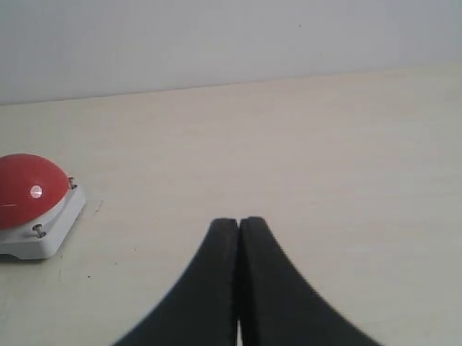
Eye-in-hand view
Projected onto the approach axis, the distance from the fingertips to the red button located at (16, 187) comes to 24.7 centimetres.
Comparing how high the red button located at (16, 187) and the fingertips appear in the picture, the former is higher.
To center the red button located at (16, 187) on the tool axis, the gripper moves 18.1 centimetres left and 11.3 centimetres down.
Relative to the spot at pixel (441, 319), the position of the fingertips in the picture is higher.
